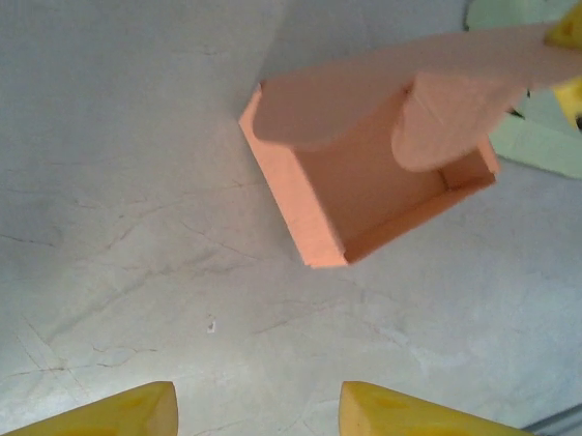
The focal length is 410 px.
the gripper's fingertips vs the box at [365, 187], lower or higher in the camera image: lower
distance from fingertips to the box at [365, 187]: 233 mm
